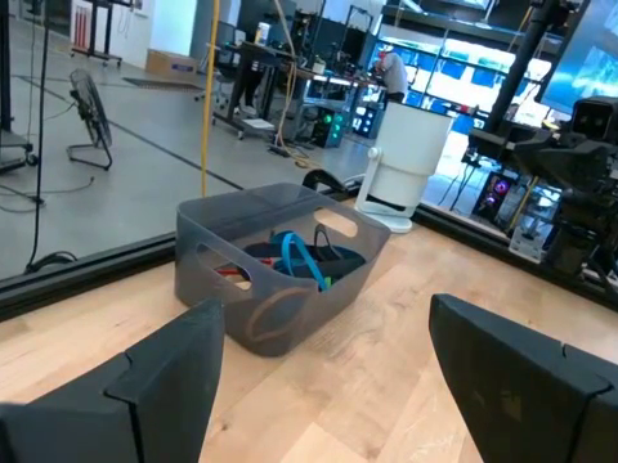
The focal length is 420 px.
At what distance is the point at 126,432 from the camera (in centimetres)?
5.4

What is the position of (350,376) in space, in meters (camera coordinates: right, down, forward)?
(0.033, 0.117, 0.338)

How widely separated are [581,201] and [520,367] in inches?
27.16

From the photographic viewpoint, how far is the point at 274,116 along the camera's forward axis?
519.1 centimetres

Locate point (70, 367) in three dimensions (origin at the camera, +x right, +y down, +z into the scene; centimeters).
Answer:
(-15.7, 8.9, 26.2)

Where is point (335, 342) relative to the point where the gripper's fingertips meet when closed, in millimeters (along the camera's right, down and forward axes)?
(19, 79, 264)

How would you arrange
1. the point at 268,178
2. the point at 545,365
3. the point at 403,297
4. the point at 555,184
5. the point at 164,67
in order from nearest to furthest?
the point at 545,365 → the point at 403,297 → the point at 555,184 → the point at 268,178 → the point at 164,67

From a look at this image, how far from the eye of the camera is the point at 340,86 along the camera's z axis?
17.908ft

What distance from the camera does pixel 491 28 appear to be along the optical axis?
16.075 ft

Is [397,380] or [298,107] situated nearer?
[397,380]

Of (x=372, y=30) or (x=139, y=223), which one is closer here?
(x=139, y=223)

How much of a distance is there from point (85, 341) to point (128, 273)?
0.302 ft

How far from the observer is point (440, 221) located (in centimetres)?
75.3

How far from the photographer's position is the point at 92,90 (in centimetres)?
267.8

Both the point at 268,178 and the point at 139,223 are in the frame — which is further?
the point at 268,178

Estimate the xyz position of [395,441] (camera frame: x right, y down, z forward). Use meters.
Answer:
(0.060, 0.147, 0.291)

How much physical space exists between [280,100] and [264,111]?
26.6 cm

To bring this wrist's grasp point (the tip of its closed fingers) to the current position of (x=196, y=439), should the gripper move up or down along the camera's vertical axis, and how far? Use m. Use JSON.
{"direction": "down", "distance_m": 0.021}

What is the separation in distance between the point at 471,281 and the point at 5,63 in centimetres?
291.3

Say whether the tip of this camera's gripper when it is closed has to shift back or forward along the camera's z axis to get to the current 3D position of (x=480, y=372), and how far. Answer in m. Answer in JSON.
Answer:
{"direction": "back", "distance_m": 0.025}

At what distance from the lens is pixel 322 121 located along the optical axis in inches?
208.03

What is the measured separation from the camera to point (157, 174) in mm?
2957

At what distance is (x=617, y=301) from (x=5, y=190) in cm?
255.8

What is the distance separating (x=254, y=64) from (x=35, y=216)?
137.94 inches

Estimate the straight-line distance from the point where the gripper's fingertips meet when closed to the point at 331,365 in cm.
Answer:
25.1

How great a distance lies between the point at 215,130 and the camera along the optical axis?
456.7 cm

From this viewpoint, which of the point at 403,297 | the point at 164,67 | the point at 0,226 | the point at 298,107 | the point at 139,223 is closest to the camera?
the point at 403,297
